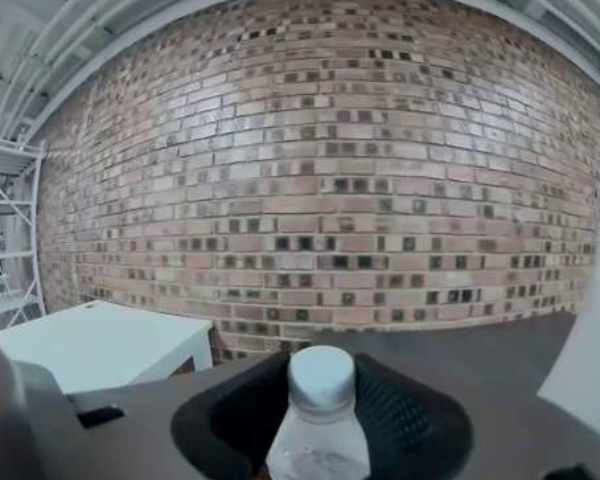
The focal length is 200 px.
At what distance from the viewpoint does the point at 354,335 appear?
0.572 metres

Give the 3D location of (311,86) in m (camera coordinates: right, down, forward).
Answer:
(0.029, -0.539, 0.610)

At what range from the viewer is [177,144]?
70.0 centimetres

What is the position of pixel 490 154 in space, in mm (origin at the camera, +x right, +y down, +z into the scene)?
(671, -326, 504)

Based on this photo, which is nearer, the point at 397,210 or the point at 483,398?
the point at 483,398

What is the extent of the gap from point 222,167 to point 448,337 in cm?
94.0

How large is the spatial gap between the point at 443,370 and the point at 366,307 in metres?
0.294

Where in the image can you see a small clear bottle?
(319,458)

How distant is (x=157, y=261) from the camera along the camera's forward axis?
2.369ft

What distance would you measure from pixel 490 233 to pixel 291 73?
91.0 cm

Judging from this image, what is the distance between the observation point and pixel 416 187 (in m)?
0.559

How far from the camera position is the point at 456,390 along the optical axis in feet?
0.876

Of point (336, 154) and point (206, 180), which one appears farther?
point (206, 180)

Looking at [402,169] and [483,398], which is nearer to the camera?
[483,398]

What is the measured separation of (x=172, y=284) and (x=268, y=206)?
49.7 centimetres

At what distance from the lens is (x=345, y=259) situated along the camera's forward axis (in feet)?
1.972

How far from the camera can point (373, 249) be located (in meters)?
0.586

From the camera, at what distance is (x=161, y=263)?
2.358 ft
